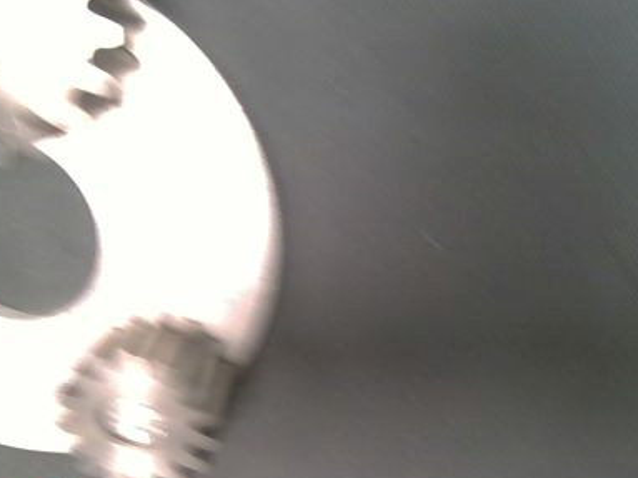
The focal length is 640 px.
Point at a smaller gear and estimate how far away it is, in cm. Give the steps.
Position in the image: (145, 400)
Endpoints: (70, 382), (222, 422)
Size in the image = √((222 − 70)² + (422 − 382)²) = 157 px
Real size ≈ 4.0 cm
Distance from the camera = focal length × real size / size in the image = 640 × 4.0 / 157 = 16.3 cm
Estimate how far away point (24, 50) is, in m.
0.141
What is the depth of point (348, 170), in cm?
16.0
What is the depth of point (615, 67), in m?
0.153
